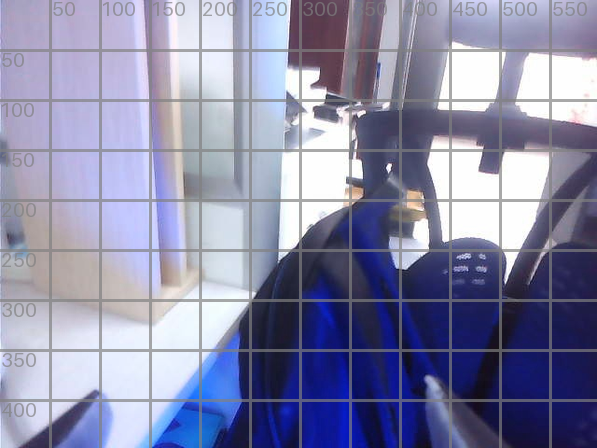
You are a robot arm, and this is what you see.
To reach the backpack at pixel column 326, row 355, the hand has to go right.
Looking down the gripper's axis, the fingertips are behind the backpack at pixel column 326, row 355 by 20.9 centimetres.
